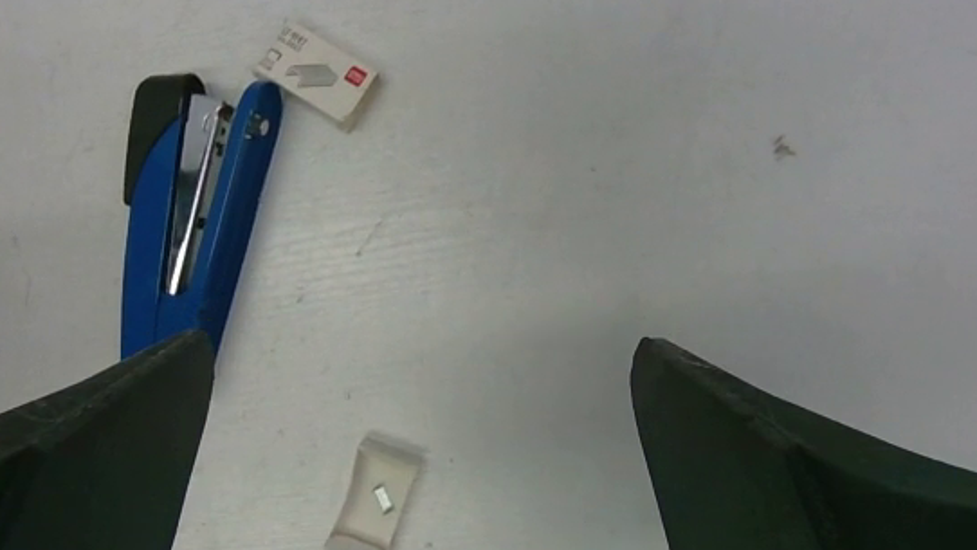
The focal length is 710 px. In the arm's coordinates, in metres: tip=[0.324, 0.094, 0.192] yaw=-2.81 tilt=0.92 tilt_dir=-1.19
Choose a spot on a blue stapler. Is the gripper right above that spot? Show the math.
Blue stapler: at (199, 154)
Spot straight below the gripper: (454, 322)
Offset right in the picture ≈ -0.116 m
Offset up in the picture ≈ 0.077 m
Picture right, in the arm's axes = (cos(yaw), sin(yaw)) = (cos(-2.81), sin(-2.81)) = (-0.946, -0.326)
Picture up, in the arm's axes = (-sin(yaw), cos(yaw)) = (0.326, -0.946)
Move = offset right * picture right + offset up * picture up = -0.116 * (-0.946, -0.326) + 0.077 * (0.326, -0.946) = (0.135, -0.035) m
Goal = tip + move = (0.324, 0.094) + (0.135, -0.035) = (0.459, 0.059) m
Distance to move = sqrt(0.135^2 + (-0.035)^2) = 0.139 m
Lined up (within 0.02 m)? 0.139 >= 0.02, so no
